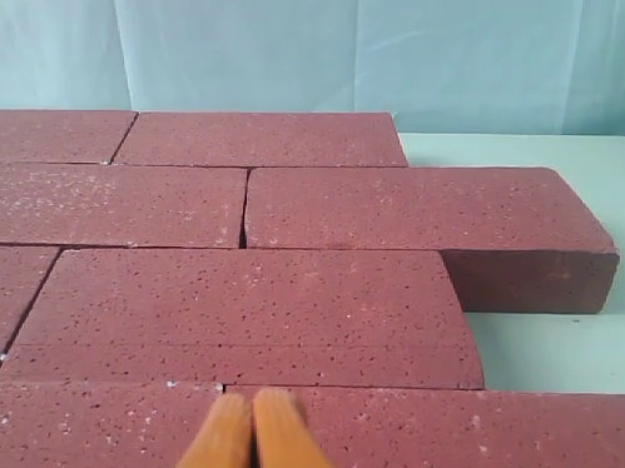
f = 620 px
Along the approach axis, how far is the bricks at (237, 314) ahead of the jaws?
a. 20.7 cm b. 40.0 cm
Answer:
a. 20.7 cm
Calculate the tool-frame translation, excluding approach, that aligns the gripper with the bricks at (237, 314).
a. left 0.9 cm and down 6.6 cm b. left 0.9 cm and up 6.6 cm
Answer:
a. left 0.9 cm and down 6.6 cm
